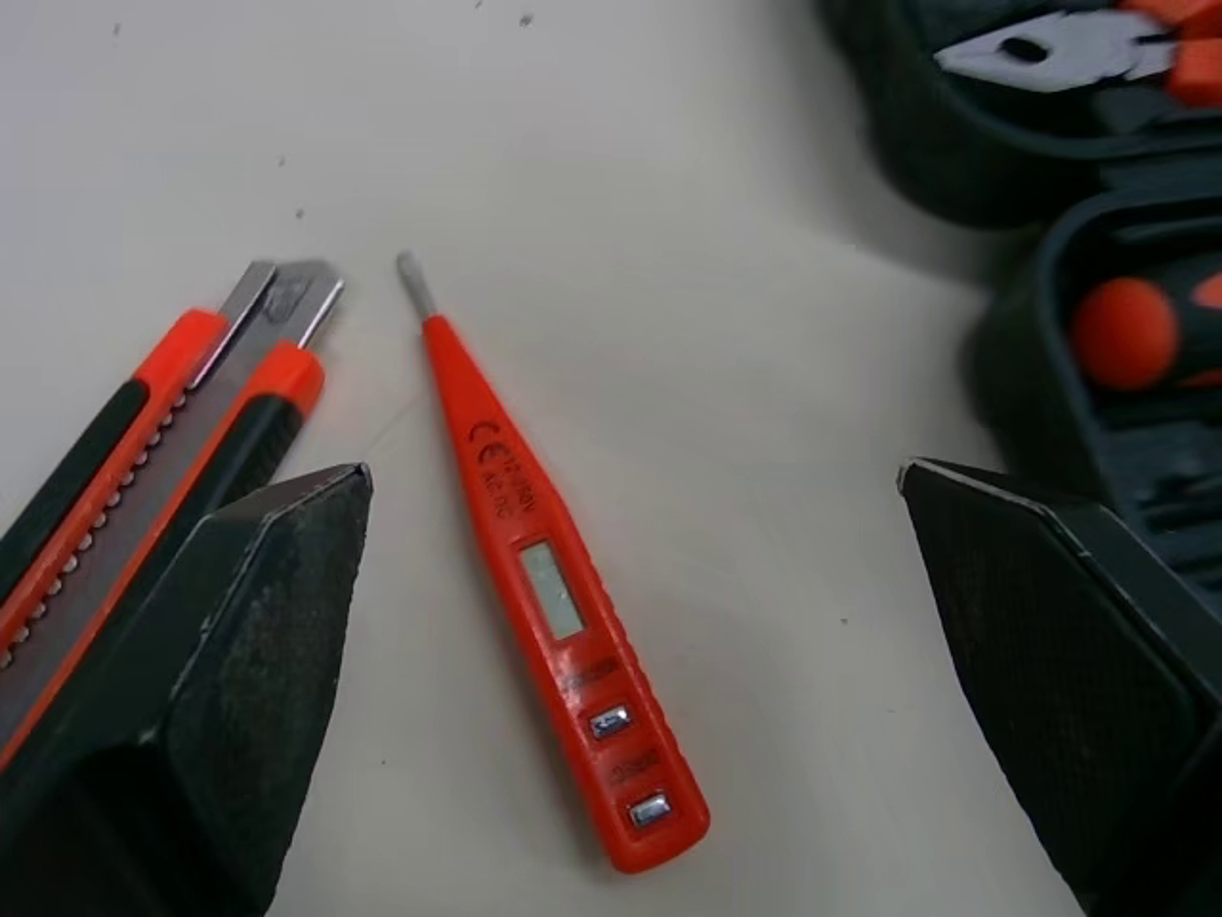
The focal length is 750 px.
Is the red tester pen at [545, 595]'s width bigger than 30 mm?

No

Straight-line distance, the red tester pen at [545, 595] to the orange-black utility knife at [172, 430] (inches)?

The distance is about 3.3 in.

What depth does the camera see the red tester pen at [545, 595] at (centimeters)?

It's about 13.5 cm away.

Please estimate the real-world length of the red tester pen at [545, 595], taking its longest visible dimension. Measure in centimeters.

Somewhere around 11.1 cm.

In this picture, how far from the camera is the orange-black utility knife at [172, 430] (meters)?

Around 0.150 m.

